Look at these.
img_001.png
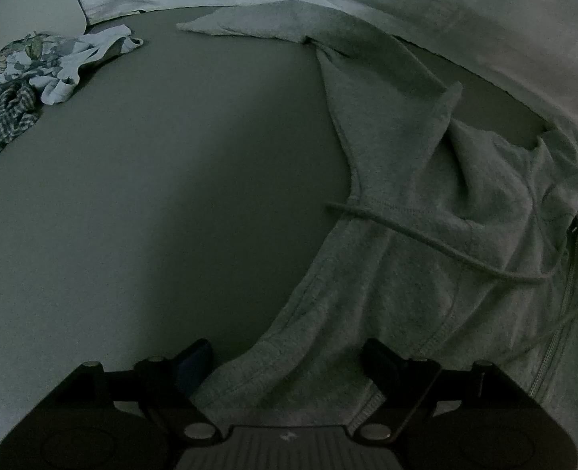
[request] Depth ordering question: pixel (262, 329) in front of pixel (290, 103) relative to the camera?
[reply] yes
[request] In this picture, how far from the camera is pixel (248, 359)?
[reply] Pixel (248, 359) sits about 14.0 cm away.
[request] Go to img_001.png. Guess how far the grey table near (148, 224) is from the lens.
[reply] The camera is 19.0 cm from the grey table near (148, 224).
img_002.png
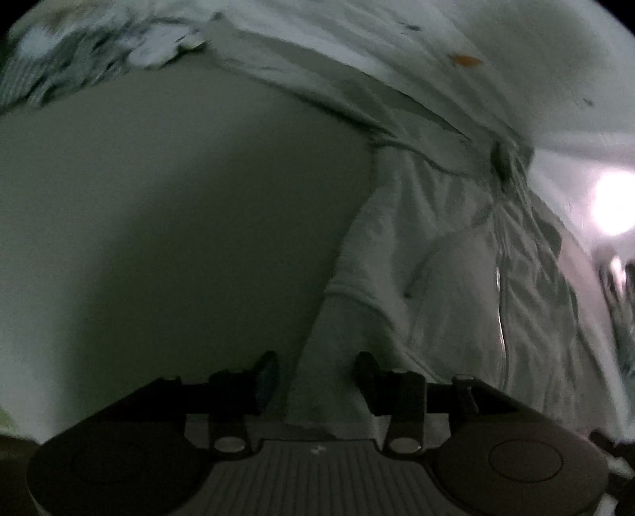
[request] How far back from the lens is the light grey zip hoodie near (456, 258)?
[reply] The light grey zip hoodie near (456, 258) sits about 25.3 cm away.
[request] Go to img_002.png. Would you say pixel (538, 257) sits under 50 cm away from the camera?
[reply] yes
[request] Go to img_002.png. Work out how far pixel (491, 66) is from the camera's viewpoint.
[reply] Somewhere near 39.3 cm.
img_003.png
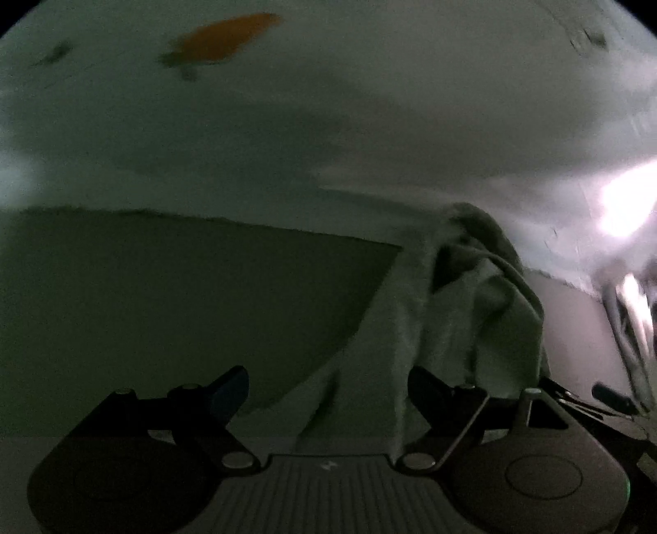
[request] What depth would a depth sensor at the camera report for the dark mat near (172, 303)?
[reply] I'd estimate 17.1 cm.
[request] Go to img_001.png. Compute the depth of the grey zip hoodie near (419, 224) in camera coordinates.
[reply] Maybe 18.0 cm.
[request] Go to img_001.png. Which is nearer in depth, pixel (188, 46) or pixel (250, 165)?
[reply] Pixel (250, 165).
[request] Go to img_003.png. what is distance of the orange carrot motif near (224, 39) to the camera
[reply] Approximately 13.1 cm.
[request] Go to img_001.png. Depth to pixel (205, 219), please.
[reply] Depth: 19.2 cm.
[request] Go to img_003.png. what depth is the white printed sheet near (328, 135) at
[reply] About 20.6 cm from the camera.
